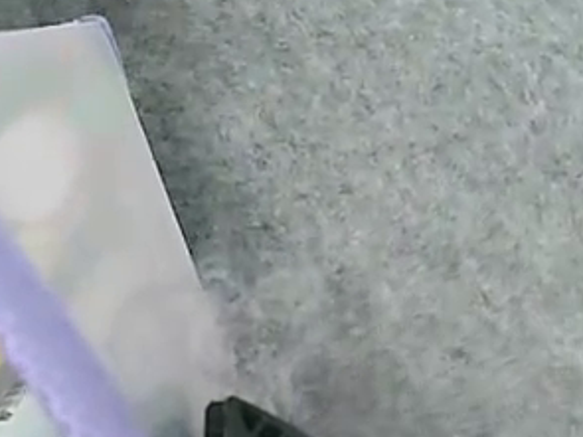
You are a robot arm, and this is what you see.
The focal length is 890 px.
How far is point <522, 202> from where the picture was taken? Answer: 34 centimetres
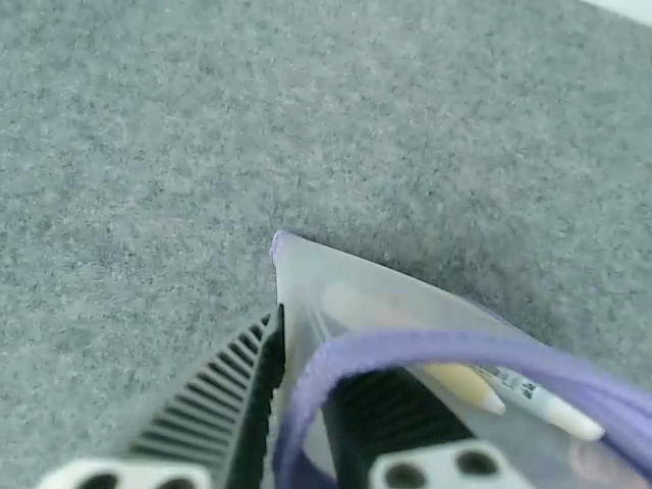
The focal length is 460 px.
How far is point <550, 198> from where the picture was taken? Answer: 33 centimetres
